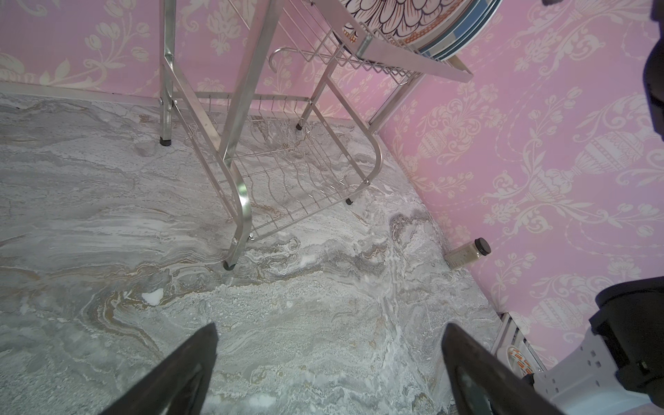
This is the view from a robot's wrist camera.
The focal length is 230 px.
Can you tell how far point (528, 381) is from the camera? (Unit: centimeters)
About 39.6 cm
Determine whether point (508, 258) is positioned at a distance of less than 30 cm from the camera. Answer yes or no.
No
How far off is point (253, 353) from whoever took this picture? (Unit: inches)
About 12.1 in
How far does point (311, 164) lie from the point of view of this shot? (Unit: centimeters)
About 57.3 cm
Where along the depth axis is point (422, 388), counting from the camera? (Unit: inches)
About 16.2 in
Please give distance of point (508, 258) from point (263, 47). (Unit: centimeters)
About 80.6 cm
